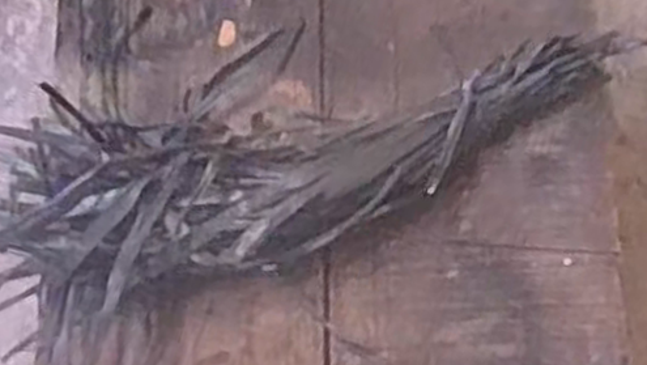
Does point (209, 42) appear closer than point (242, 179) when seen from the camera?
No

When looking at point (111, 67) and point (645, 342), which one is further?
point (645, 342)

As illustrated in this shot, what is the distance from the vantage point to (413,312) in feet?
1.973

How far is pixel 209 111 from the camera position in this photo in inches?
25.31

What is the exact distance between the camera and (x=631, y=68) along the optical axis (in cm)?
119.4

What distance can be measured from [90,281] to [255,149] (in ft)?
0.414

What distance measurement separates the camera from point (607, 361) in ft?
1.890

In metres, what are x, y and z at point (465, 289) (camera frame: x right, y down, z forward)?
(0.088, 0.067, 0.602)

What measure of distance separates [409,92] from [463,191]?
0.243ft

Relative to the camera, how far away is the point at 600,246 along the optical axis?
59.4 centimetres

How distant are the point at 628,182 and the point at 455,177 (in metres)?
0.615

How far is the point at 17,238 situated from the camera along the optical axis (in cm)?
58.7

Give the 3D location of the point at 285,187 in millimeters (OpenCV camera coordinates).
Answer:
(-22, 3, 572)

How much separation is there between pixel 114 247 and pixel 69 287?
3.4 centimetres

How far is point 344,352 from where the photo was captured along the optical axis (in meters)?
0.598

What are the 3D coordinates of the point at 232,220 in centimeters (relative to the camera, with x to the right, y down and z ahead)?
(-5.2, 2.2, 56.4)

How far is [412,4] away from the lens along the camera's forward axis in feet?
2.155

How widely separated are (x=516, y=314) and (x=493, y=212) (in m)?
0.066

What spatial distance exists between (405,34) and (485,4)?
0.057 meters

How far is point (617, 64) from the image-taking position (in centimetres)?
119.1

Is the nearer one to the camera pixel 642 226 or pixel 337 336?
pixel 337 336

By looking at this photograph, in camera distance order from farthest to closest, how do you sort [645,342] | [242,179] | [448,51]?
[645,342] > [448,51] > [242,179]

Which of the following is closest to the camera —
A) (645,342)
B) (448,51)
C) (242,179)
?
(242,179)
